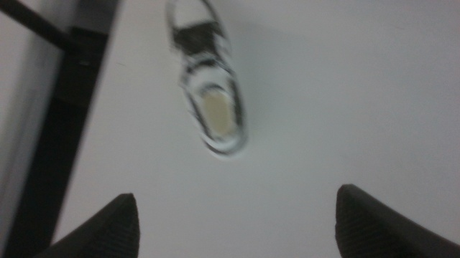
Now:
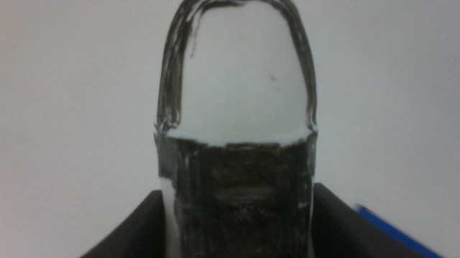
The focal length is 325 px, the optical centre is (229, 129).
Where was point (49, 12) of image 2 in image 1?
[161, 143]
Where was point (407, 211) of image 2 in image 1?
out of view
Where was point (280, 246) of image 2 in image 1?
moved
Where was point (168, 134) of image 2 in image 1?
moved
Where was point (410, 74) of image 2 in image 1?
[452, 94]
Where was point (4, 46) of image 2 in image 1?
[136, 179]
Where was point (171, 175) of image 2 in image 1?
on the gripper
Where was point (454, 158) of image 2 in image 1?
out of view
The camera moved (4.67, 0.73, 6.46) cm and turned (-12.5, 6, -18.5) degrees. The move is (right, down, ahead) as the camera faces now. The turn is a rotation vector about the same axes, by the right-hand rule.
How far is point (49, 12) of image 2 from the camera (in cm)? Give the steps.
Match in image 1: (161, 143)
Lens distortion: small
Without the rotation = (161, 143) rotated by (12.5, -6, 18.5) degrees = (134, 43)
Parallax in x = 134 - 49 = 85 px
Pixels from centre = 134 - 229 = -95 px
Depth = (focal length * move right - pixels from centre * move ahead) / parallax = (325 * 4.67 - (-95) * 6.46) / 85 = (1517.75 - (-613.7)) / 85 = 2131.45 / 85 = 25.1 cm
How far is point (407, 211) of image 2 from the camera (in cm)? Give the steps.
Match in image 1: out of view, so can't triangulate
Depth by eye ≈ 29.2 cm
